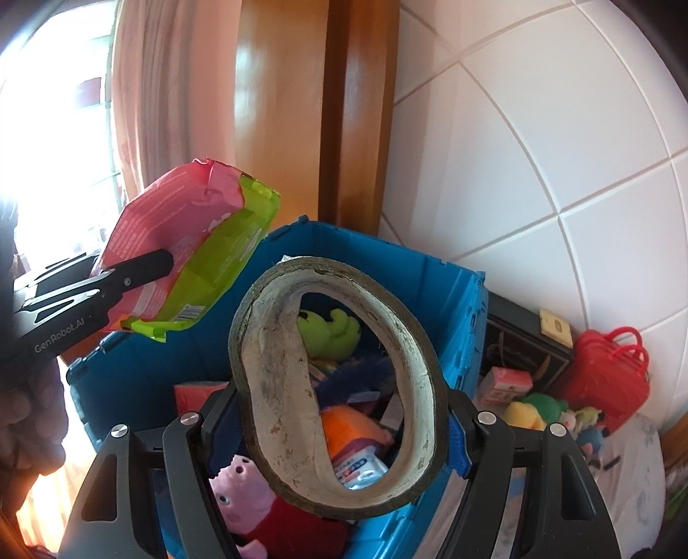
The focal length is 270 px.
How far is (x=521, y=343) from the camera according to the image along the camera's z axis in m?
0.50

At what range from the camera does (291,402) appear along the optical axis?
100mm

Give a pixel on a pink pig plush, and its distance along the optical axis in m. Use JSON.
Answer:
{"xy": [244, 494], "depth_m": 0.185}

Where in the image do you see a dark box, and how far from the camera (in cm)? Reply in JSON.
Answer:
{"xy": [520, 344], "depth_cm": 49.8}

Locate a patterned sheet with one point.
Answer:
[628,473]

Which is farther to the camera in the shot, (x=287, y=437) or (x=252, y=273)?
(x=252, y=273)

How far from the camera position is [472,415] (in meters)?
0.07

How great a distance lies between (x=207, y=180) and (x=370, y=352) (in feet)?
1.83

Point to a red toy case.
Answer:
[610, 379]

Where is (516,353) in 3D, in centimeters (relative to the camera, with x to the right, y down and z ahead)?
(42.1, 14.5, 51.3)

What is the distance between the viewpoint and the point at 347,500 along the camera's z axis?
0.237 feet

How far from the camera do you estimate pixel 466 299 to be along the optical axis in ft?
1.43

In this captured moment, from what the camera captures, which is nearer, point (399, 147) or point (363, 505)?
point (363, 505)

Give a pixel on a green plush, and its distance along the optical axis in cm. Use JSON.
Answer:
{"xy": [331, 326], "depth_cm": 54.2}

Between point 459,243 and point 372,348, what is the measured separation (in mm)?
341

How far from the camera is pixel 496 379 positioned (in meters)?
0.50

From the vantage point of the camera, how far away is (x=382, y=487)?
0.246 feet

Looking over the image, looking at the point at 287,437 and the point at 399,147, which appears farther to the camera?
the point at 399,147

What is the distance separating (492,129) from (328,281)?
1.933 ft

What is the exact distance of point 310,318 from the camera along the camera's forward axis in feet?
1.64

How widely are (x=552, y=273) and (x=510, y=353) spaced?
228 mm

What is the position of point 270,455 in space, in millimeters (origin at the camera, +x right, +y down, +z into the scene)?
(-26, 60, 82)
